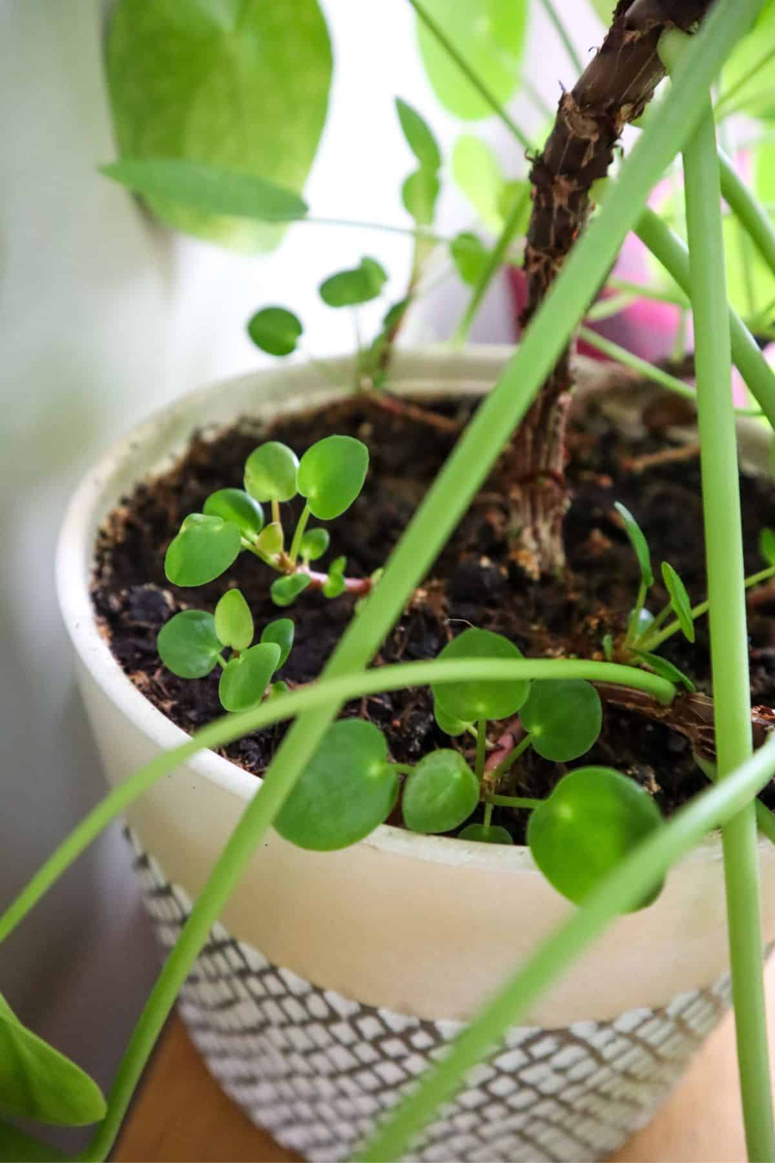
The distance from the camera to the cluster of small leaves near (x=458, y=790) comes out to 0.206 meters.
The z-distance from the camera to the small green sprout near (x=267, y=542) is 0.245 meters.
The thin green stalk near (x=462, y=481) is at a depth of 0.166 meters.
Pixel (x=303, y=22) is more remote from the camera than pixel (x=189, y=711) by 0.063 meters.
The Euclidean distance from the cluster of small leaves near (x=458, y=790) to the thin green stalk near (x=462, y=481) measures 0.061 meters.
